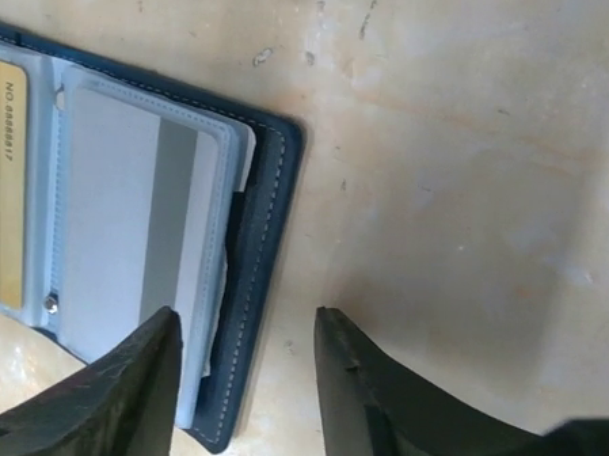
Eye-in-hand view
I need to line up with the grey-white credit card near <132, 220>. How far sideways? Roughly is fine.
Just about 3 cm left.
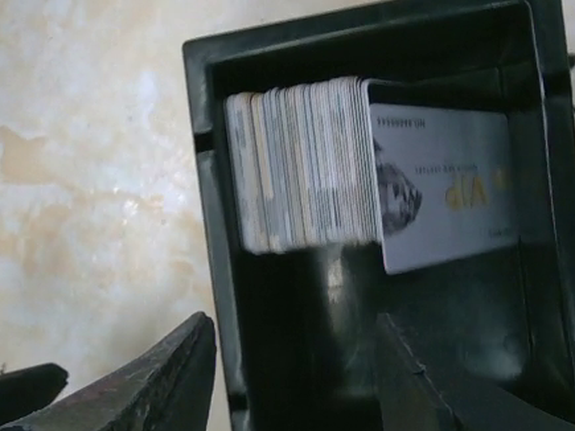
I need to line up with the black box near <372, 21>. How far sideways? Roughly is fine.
Just about 2 cm right.
